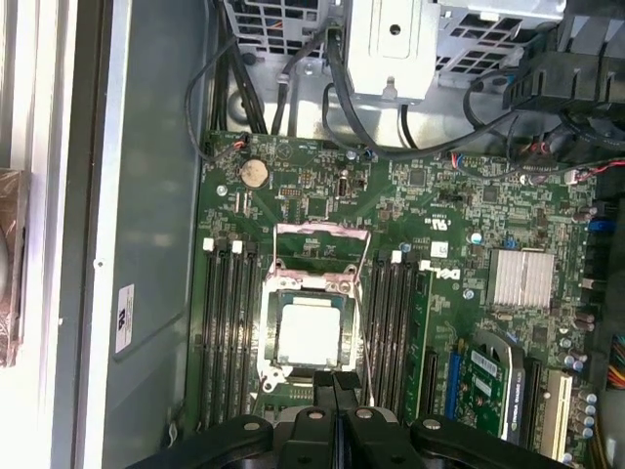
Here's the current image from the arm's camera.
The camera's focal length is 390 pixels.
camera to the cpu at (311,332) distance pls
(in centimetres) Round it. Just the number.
29

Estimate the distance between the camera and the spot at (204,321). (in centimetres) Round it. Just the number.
29

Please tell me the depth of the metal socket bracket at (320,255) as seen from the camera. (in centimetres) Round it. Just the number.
30

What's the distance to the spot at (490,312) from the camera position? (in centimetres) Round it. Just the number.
30

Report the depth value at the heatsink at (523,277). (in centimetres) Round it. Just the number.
29

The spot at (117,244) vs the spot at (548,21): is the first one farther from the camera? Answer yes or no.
No

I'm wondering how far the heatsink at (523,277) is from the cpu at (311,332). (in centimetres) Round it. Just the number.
17

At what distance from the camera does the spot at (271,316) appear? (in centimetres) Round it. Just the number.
30

